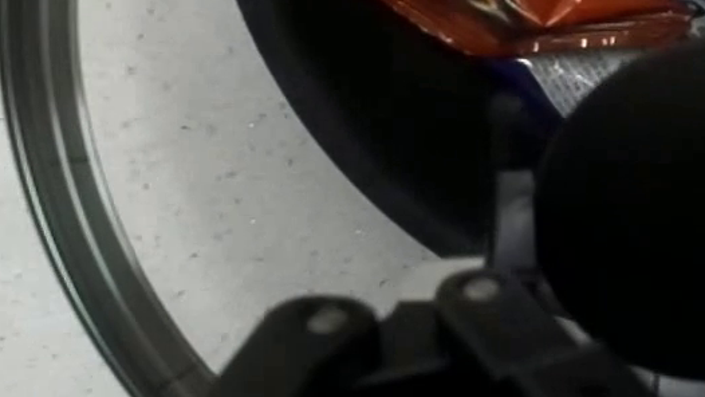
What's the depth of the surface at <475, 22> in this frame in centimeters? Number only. 23.1
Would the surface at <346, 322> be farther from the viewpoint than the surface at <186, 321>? no
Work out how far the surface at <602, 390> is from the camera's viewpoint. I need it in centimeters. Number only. 9.3
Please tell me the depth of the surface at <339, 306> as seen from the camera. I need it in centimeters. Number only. 12.1
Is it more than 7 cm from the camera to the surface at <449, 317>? yes
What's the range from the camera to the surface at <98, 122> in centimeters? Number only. 34.1
